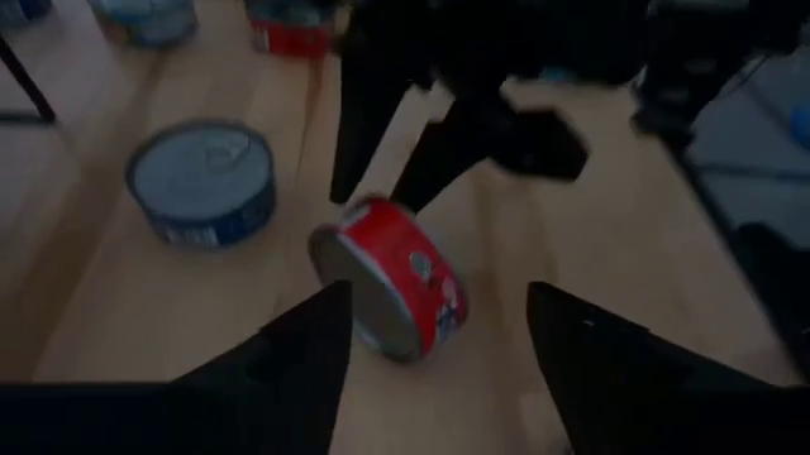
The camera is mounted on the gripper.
If you want to line up with the blue-labelled tin at (200,183), is it a left or a right move? -> left
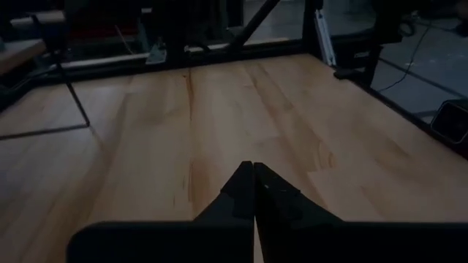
If you want to line up with the plank at (186,121), is it a left or a right move? -> left
